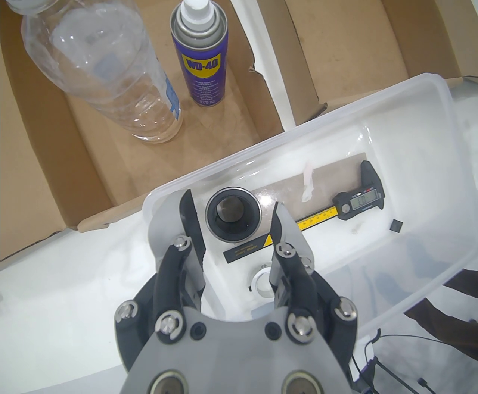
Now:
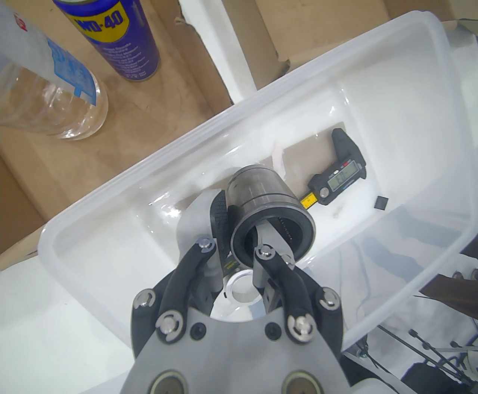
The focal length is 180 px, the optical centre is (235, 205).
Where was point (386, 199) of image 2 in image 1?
[401, 223]
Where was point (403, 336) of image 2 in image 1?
[412, 384]
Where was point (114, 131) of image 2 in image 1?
[182, 141]
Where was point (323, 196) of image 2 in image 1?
[344, 211]
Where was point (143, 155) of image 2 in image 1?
[201, 161]
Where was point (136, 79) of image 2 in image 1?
[205, 105]
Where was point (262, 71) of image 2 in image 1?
[303, 108]
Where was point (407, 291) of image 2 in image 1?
[417, 298]
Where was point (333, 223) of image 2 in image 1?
[351, 237]
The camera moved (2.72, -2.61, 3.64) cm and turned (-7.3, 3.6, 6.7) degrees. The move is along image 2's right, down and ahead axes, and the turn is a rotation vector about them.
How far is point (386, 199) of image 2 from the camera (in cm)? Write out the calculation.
Same point in image 1: (401, 223)
Lens distortion: too large to triangulate
Depth ≈ 22.6 cm
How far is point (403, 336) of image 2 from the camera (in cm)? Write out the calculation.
Same point in image 1: (412, 384)
Lens distortion: too large to triangulate
Depth ≈ 126.0 cm
